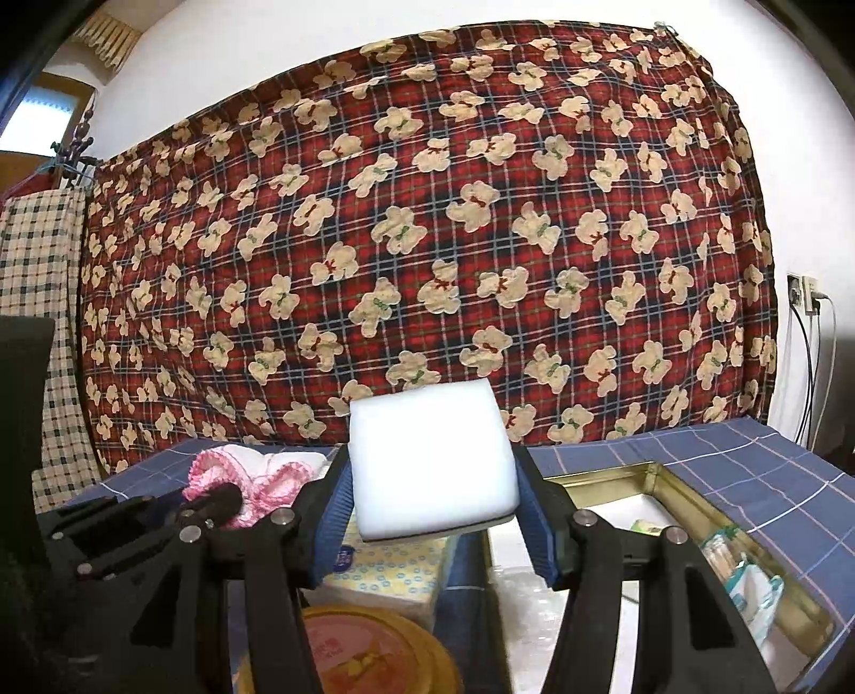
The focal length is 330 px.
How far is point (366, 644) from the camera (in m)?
0.120
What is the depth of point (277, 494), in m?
0.150
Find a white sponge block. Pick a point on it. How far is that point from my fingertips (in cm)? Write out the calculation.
Where the fingertips would meet: at (434, 458), depth ≈ 12.9 cm
White sponge block: at (432, 456), depth ≈ 10.9 cm
Ahead = object depth − fingertip depth = 10.9 − 12.9 = -2.0 cm
Right of the fingertips ≈ -0.1 cm
Down from the fingertips ≈ -0.6 cm
Distance = √(ahead² + right² + down²) = √((-2.0)² + (-0.1)² + (-0.6)²) = 2.1 cm
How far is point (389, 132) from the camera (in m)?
0.424
